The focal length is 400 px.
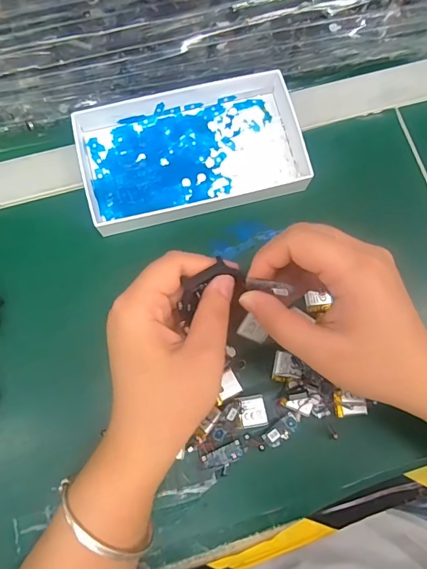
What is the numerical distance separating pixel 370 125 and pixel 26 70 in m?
0.28

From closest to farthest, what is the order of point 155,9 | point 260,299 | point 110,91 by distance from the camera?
point 260,299, point 155,9, point 110,91

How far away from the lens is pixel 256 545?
0.913 feet

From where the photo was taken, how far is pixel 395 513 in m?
0.41

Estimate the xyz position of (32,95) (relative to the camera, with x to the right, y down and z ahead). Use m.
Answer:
(-0.145, -0.152, 0.325)

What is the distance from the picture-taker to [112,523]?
0.21m

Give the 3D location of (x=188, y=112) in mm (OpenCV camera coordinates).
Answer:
(-21, -149, 349)

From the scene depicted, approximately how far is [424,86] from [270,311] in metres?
0.30

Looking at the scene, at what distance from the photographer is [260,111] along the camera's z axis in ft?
1.15

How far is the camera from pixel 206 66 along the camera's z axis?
13.33 inches

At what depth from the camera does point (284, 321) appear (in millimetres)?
219

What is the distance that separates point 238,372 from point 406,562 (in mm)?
246

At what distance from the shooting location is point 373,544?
0.37 metres

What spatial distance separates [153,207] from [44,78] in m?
0.13

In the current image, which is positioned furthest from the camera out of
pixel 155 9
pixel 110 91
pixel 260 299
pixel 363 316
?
pixel 110 91

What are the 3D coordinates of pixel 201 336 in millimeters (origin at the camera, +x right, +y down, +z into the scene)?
(-7, 28, 219)

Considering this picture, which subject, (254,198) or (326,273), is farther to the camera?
(254,198)

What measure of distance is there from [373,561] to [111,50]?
481 millimetres

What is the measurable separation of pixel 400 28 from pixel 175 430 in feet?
1.23

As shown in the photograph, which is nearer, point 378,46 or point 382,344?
point 382,344

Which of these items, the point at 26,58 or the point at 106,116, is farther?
the point at 106,116

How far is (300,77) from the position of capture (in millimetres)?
366

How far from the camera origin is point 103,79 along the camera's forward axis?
0.33 m
